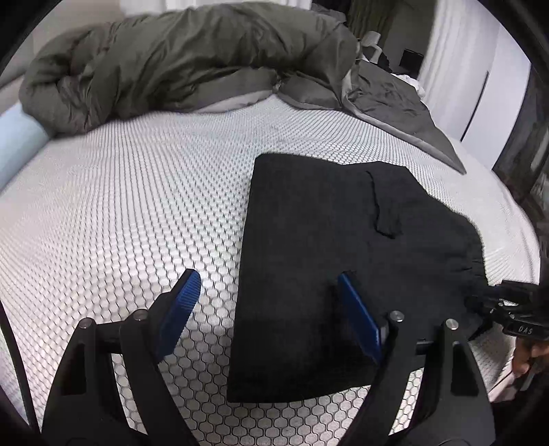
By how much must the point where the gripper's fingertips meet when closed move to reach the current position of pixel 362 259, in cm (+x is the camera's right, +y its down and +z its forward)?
(7.2, -0.4, 1.8)

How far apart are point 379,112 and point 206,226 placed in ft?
2.071

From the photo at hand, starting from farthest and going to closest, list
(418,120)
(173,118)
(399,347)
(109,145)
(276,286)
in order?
1. (418,120)
2. (173,118)
3. (109,145)
4. (276,286)
5. (399,347)

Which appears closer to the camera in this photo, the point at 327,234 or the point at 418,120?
the point at 327,234

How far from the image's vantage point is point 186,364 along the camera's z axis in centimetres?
12.5

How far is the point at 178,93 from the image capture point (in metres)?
0.392

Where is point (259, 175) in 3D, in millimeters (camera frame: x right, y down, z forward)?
(-9, -43, 197)

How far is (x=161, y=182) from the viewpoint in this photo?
0.255 metres

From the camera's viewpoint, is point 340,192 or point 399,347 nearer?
point 399,347

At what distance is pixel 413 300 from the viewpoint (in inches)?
5.02

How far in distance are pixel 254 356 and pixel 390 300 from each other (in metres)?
0.102

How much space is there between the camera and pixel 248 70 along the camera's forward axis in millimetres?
485

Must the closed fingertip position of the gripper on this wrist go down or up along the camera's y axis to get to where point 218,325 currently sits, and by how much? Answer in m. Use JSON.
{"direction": "down", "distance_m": 0.051}

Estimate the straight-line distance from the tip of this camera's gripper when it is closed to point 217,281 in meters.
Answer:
0.069

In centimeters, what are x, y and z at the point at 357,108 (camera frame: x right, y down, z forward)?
(26.6, -33.6, 53.1)

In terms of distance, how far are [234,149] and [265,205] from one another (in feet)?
0.670

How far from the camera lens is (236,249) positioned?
0.206 m

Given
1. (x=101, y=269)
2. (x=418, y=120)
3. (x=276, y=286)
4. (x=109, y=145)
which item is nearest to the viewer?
(x=276, y=286)

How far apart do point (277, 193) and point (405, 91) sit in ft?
3.135

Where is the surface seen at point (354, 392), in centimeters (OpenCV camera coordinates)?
(6.9, 13.9, 11.7)

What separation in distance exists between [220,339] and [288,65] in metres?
0.730

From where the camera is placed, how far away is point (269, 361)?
0.094m

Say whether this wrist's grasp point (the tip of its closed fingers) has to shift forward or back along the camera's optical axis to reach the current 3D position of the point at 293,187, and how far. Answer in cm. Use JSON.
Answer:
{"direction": "forward", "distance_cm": 5.7}

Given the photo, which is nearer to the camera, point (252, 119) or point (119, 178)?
point (119, 178)

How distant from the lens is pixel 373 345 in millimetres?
63

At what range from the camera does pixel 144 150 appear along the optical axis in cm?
30.5

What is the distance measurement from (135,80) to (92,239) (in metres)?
0.372
